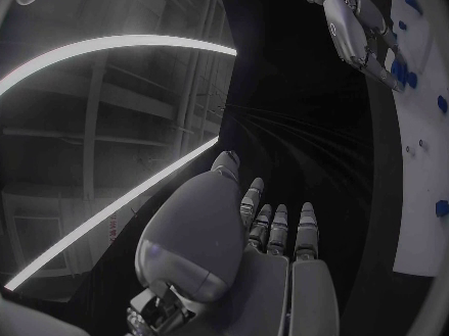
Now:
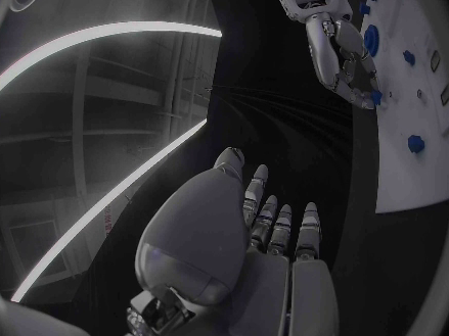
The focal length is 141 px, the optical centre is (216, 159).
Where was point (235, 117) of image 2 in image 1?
[248, 139]
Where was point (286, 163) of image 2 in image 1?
[298, 190]
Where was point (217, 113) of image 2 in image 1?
[229, 133]
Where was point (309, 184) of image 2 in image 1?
[320, 213]
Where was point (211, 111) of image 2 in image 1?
[223, 130]
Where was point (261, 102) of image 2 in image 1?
[274, 125]
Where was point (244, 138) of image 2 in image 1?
[256, 161]
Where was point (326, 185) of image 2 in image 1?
[338, 215]
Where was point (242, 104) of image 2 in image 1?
[255, 126]
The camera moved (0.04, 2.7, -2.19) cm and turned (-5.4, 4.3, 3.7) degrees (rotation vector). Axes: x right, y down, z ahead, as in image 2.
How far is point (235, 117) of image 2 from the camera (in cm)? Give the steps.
Same point in image 1: (248, 139)
Lens distortion: too large to triangulate
Estimated depth: about 125.9 cm
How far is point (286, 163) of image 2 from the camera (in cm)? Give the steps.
Same point in image 1: (298, 190)
Lens distortion: too large to triangulate
Estimated depth: about 88.2 cm
